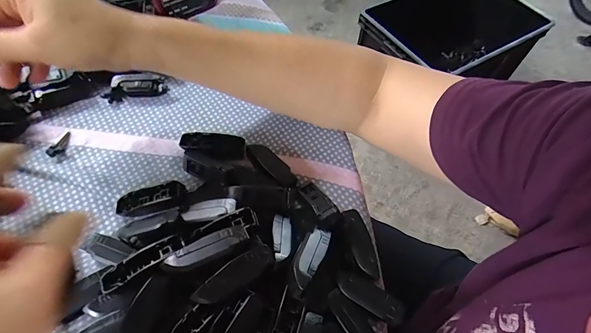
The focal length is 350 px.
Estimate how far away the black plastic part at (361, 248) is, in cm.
26.9
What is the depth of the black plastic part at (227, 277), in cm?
22.0
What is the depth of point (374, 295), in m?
0.24
